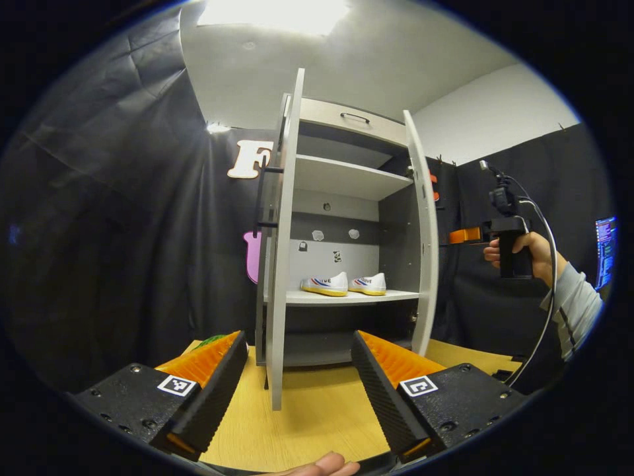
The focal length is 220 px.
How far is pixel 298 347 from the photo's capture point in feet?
1.970

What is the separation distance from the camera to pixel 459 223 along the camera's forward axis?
1174 mm

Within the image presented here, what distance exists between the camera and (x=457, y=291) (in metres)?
1.114

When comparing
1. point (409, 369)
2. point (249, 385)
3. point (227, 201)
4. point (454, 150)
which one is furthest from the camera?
point (454, 150)

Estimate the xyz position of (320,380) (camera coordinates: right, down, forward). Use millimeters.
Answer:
(24, 535, 550)

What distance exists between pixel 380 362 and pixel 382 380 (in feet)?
0.083

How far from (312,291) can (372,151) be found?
0.656m

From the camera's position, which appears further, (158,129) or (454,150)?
(454,150)

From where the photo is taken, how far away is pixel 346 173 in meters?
0.678

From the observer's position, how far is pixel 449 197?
47.44 inches

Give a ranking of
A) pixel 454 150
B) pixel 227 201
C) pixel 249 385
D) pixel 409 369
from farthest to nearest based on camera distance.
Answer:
pixel 454 150
pixel 227 201
pixel 249 385
pixel 409 369

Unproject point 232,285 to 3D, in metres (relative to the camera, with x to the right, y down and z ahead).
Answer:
(-0.436, 0.279, 1.004)

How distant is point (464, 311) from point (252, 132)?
1923 millimetres

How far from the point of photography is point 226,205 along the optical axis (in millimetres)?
1034

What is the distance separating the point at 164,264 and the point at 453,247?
160.9 cm

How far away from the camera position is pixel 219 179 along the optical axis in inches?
40.99

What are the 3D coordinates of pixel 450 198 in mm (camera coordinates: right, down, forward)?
(910, -306, 1204)

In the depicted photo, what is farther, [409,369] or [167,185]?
[167,185]

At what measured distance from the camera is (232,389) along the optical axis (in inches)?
3.58

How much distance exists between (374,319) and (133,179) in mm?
1140

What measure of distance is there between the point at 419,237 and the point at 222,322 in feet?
3.423

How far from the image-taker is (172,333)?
0.731 m
